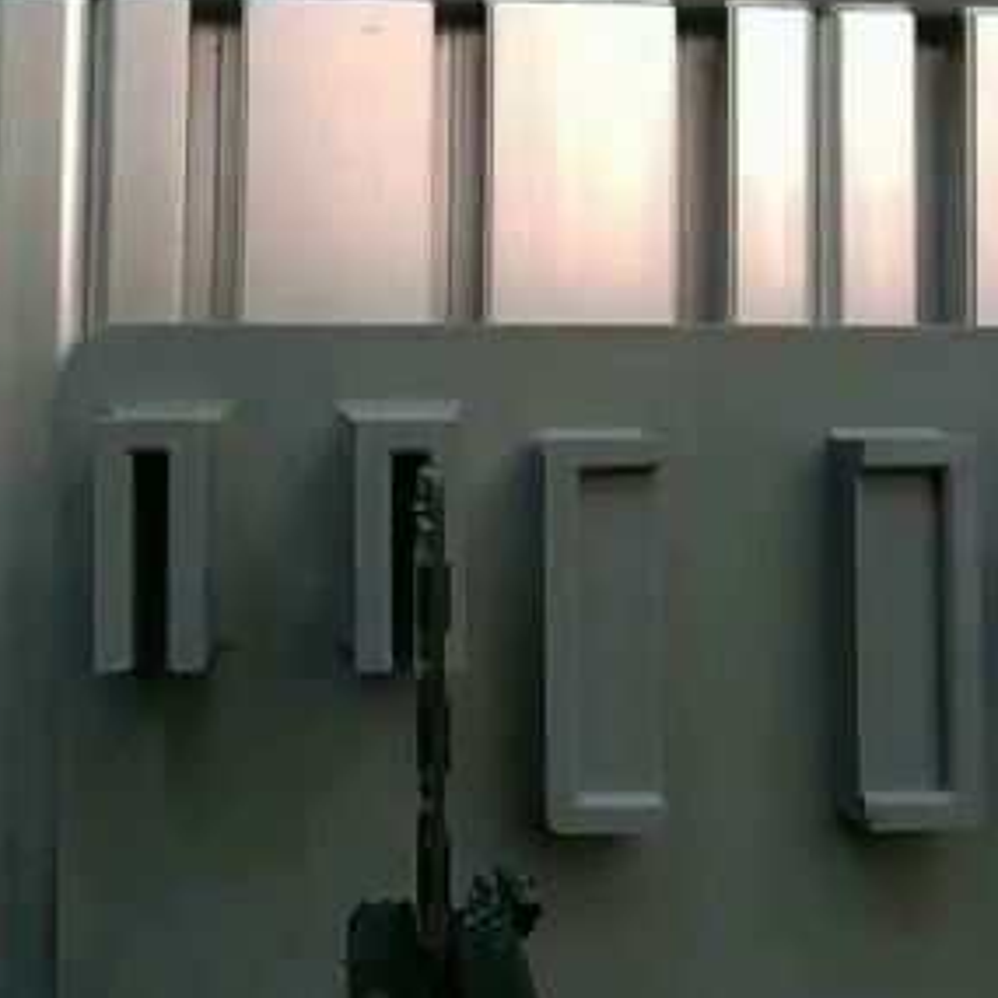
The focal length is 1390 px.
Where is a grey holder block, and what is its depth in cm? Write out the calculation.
Location: (905, 484)
Edges: (906, 432), (906, 831)
Size in the image = 831 - 432 = 399 px
Real size ≈ 5.9 cm
Distance = focal length * real size / size in the image = 1390 * 5.9 / 399 = 20.6 cm
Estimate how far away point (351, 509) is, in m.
0.203
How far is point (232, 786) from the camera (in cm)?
21.5
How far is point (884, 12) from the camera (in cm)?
22.9
